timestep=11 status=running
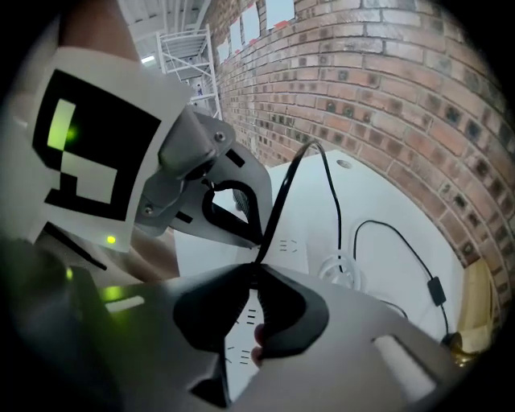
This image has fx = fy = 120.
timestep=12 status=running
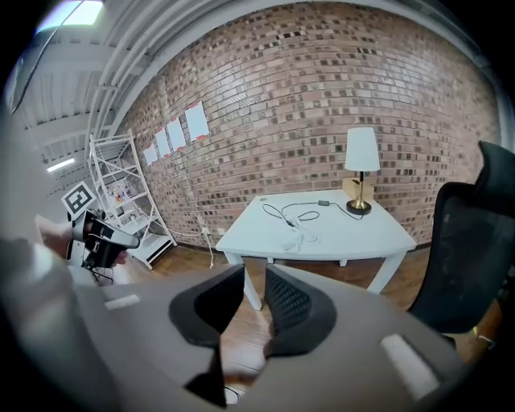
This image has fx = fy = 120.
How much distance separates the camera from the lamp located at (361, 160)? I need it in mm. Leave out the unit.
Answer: 384
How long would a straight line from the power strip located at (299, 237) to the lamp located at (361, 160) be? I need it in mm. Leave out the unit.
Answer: 403
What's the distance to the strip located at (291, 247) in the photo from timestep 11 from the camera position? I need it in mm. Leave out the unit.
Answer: 151
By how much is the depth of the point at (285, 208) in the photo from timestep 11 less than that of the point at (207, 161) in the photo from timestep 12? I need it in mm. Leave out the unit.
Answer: 775
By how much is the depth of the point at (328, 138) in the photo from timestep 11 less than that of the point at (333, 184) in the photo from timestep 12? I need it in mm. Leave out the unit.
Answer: 356
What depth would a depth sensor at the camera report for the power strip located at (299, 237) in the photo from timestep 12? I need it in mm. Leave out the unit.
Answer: 413
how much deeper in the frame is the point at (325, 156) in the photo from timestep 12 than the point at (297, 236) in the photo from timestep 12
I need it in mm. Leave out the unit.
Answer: 313
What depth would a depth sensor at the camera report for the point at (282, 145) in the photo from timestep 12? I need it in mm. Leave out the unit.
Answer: 786
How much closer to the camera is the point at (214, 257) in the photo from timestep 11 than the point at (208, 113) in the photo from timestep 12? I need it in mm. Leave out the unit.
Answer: 639
